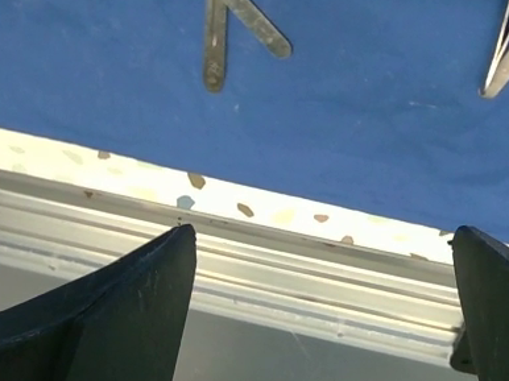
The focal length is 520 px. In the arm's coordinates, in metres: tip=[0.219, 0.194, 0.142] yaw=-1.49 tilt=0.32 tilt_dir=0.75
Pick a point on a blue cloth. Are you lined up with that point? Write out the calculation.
Blue cloth: pixel (49, 15)
Spot straight below the gripper: (378, 62)
Offset right in the picture ≈ -0.175 m
Offset up in the picture ≈ 0.011 m
Picture right, in the arm's axes = (cos(yaw), sin(yaw)) = (cos(-1.49), sin(-1.49)) = (0.081, -0.997)
Picture up, in the arm's axes = (-sin(yaw), cos(yaw)) = (0.997, 0.081)
Move = offset right · picture right + offset up · picture up = -0.175 · (0.081, -0.997) + 0.011 · (0.997, 0.081) = (-0.003, 0.175) m
New position = tip + move = (0.219, 0.194) + (-0.003, 0.175) = (0.216, 0.369) m
Distance to move = √((-0.003)² + 0.175²) = 0.175 m
Lined up (within 0.02 m)? 0.175 ≥ 0.02, so no
